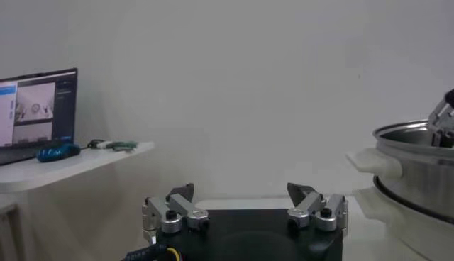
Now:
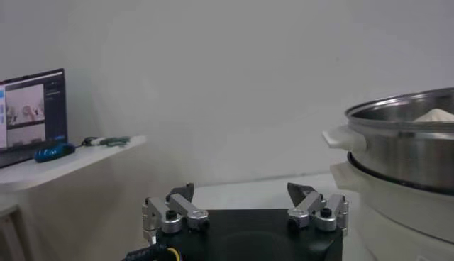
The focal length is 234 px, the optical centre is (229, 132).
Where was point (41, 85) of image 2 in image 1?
[53, 83]
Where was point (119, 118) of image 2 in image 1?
[128, 122]
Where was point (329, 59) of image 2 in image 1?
[349, 77]
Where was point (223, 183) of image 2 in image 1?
[229, 197]
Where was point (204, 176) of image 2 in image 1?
[210, 188]
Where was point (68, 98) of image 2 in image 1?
[78, 99]
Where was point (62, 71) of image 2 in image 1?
[75, 71]
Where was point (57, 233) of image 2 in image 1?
[53, 236]
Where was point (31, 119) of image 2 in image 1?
[39, 117]
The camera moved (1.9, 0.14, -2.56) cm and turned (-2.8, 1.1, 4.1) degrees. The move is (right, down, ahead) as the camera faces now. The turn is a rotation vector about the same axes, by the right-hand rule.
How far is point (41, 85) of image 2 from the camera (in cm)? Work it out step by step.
In image 1: (53, 83)
Lens distortion: small
With the camera's turn undone = (53, 83) rotated by (2.8, -1.1, -4.1) degrees = (40, 83)
Parallax in y = 83 - 85 = -2 px, too small to triangulate
Depth by eye ~ 71.5 cm
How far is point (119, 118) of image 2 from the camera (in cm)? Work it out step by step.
In image 1: (128, 122)
Lens distortion: small
With the camera's turn undone = (128, 122) rotated by (2.8, -1.1, -4.1) degrees = (121, 118)
Parallax in x = 121 - 119 = 2 px, too small to triangulate
Depth by eye ~ 78.8 cm
